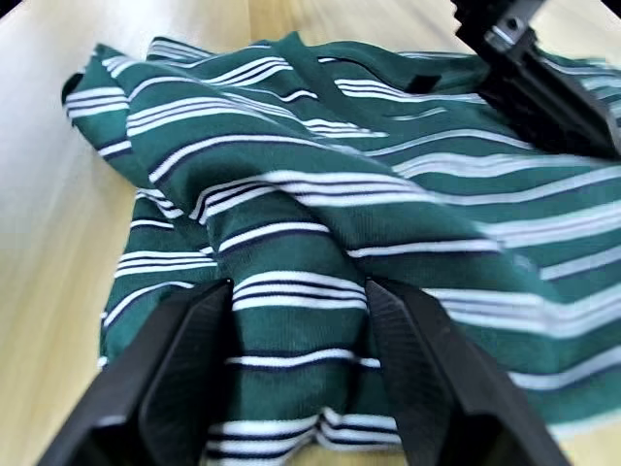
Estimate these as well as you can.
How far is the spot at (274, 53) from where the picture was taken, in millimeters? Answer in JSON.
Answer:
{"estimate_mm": 169}
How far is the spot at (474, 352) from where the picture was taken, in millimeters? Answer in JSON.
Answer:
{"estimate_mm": 60}
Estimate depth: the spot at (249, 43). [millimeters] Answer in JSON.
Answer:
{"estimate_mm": 202}
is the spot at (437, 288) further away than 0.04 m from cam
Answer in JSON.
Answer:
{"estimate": true}
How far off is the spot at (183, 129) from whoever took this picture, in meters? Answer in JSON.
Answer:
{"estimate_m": 0.103}
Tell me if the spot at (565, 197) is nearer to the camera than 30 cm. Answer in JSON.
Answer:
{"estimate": true}
